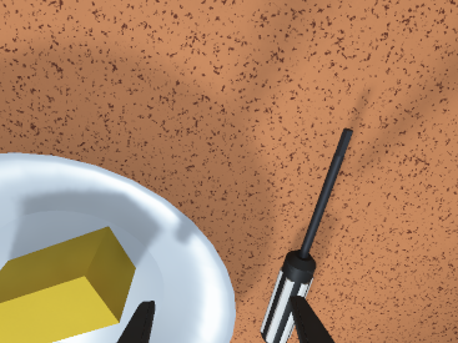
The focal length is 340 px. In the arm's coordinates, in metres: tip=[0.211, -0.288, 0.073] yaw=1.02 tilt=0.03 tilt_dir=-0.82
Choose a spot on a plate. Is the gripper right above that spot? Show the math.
Plate: at (26, 215)
Where the gripper would land: (221, 285)
Error right in the image ≈ -0.080 m
Error up in the image ≈ 0.026 m
Image right, in the arm's axes = (cos(yaw), sin(yaw)) = (cos(1.02), sin(1.02)) = (0.523, 0.852)
Image up, in the arm's axes = (-sin(yaw), cos(yaw)) = (-0.852, 0.523)
Move = error right × image right + error up × image up = -0.080 × (0.523, 0.852) + 0.026 × (-0.852, 0.523) = (-0.064, -0.055) m
Target = tip + move = (0.211, -0.288) + (-0.064, -0.055) = (0.147, -0.343) m
Length of the move = √((-0.064)² + (-0.055)²) = 0.084 m
Lined up (within 0.02 m)? 0.084 ≥ 0.02, so no
